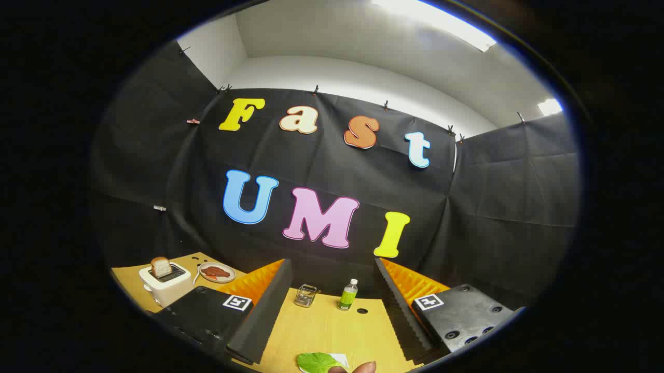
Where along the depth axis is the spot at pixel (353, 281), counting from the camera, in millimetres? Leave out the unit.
624

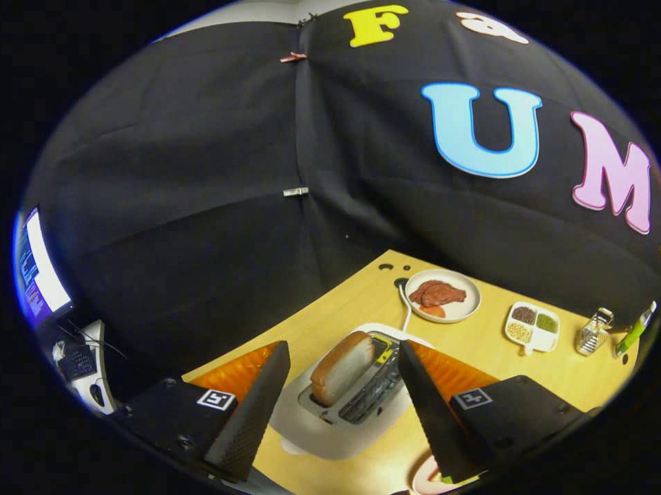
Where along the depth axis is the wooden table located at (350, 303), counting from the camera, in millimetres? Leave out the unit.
533

